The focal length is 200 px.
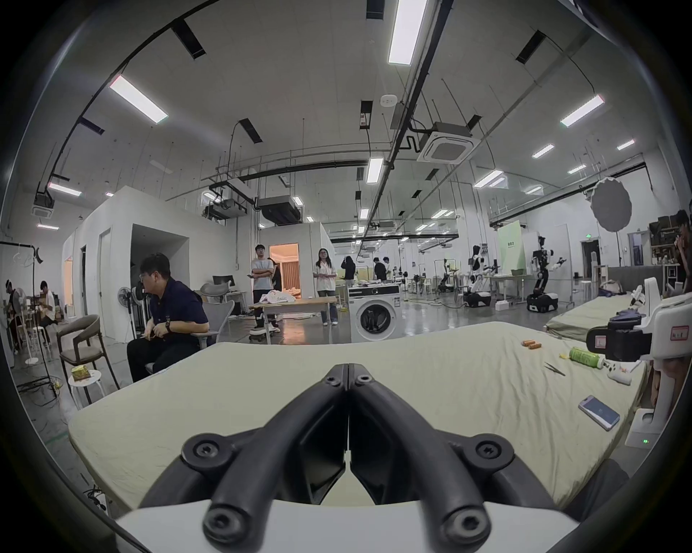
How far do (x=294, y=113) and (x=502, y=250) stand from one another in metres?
6.95

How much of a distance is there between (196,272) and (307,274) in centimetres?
376.8

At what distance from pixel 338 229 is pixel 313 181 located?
7.965 feet

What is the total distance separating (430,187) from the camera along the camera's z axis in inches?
342.08

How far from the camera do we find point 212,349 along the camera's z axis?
40.92 inches

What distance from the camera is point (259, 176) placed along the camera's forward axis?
14.952 ft

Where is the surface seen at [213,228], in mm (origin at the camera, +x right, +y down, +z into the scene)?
(-4291, -1574, 5579)

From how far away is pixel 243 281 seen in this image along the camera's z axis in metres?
6.47

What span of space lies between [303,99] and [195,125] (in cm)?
309.3

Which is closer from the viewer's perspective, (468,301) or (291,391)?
(291,391)

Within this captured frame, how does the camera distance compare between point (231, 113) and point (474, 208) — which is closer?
point (231, 113)

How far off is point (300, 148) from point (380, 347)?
6.81m

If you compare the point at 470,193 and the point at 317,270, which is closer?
the point at 317,270

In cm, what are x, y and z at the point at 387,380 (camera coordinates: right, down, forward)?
(15.4, 38.8, 68.9)

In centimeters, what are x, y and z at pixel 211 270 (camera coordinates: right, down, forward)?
(-416.1, -20.3, 541.2)

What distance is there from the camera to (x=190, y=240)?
14.902ft

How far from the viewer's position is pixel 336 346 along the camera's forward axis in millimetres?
1157

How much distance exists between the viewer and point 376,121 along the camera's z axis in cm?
472.8

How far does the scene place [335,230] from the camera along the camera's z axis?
9.16 m

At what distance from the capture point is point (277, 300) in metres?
2.30

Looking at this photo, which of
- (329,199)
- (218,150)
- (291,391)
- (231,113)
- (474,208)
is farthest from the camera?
(329,199)

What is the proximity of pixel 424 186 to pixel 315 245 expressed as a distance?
592.5 centimetres

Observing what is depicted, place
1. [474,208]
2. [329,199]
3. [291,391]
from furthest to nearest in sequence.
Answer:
[329,199], [474,208], [291,391]
